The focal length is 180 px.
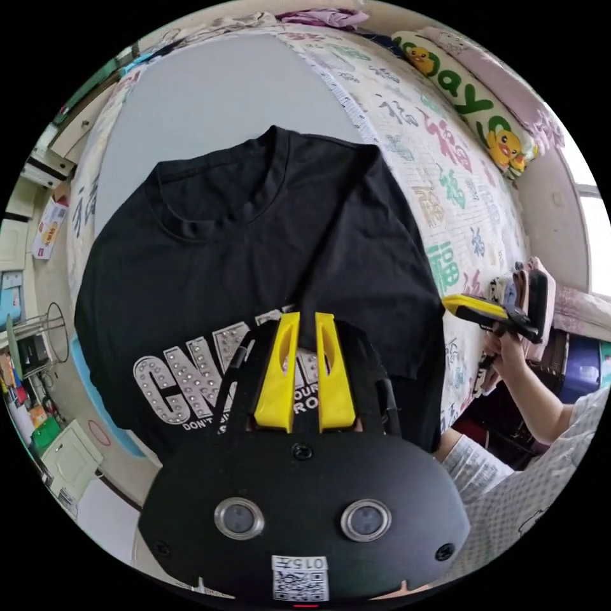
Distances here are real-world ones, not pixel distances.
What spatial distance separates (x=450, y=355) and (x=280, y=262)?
43.1 cm

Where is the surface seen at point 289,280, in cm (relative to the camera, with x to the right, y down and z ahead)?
(-2.2, -3.9, 22.0)

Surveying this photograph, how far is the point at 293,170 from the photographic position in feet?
0.648

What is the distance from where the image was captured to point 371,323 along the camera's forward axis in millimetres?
249

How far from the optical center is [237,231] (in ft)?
0.644

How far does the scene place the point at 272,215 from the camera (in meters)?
0.204

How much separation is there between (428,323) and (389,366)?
0.105 meters

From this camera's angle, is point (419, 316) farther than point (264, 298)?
Yes

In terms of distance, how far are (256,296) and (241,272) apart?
0.036 metres

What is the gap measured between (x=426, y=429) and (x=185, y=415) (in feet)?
1.753

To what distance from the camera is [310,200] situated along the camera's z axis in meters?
0.211

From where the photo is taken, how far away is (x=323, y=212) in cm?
21.7

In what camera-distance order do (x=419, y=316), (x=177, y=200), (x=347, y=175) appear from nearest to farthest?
(x=177, y=200) → (x=347, y=175) → (x=419, y=316)

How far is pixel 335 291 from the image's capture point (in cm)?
23.0

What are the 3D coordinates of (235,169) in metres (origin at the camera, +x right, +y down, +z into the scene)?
(-0.097, -0.191, 0.183)

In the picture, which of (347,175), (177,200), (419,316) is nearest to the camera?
(177,200)

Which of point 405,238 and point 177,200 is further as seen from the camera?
point 405,238

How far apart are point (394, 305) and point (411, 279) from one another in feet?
0.179

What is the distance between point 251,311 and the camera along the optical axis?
21.5 centimetres

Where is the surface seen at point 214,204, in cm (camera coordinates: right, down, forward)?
(-11.8, -13.6, 18.5)

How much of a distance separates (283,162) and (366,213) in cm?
13.7

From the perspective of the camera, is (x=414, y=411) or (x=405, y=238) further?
(x=414, y=411)

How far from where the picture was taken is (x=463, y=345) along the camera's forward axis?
0.353 meters
